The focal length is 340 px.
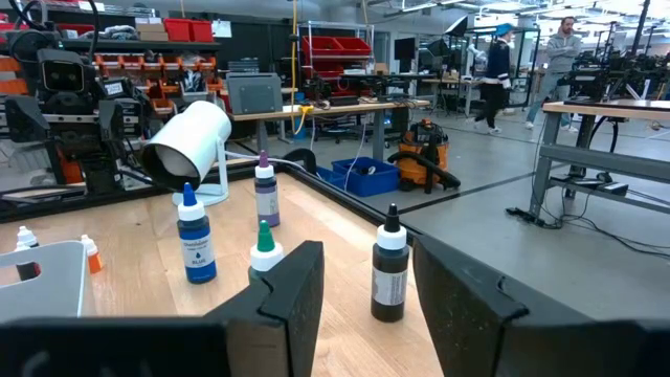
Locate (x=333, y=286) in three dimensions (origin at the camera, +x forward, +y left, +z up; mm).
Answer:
(384, 4, -109)

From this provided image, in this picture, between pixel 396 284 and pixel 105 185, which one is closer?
pixel 396 284

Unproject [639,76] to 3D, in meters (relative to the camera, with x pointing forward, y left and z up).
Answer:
(1.846, -1.656, 0.618)

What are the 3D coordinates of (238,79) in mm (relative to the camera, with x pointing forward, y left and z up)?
(2085, 608, 682)

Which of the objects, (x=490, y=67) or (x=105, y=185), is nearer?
(x=105, y=185)

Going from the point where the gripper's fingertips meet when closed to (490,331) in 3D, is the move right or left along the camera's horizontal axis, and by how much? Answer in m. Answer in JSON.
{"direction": "right", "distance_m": 0.019}

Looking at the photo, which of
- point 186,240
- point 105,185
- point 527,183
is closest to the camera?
point 186,240

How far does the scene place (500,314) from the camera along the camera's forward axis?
0.199 ft

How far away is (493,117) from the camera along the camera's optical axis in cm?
461.1

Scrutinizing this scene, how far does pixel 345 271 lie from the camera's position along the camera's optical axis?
0.411m

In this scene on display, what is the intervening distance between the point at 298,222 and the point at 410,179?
7.925 ft

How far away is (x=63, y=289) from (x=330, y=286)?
26.7 cm

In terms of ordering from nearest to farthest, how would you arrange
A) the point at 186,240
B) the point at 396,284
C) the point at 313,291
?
the point at 313,291 < the point at 396,284 < the point at 186,240

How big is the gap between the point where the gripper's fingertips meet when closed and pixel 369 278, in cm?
30.2

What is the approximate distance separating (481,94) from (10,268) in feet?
16.941

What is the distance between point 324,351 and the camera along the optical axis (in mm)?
294

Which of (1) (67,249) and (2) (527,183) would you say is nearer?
(1) (67,249)

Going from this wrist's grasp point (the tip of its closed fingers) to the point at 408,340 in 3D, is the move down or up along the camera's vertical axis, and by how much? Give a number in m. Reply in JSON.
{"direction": "down", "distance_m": 0.117}

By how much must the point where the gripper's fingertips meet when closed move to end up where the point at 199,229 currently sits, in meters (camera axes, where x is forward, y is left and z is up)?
(0.264, 0.162, -0.026)

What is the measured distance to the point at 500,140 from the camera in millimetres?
4479

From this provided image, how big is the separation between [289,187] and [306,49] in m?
3.216

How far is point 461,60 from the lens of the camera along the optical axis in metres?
4.881

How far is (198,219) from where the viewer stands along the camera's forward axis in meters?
0.372

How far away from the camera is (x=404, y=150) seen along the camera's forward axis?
2827 millimetres

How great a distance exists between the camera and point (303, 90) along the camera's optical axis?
110.37 inches

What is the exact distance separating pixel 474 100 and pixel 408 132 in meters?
2.901

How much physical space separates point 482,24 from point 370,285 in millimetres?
5615
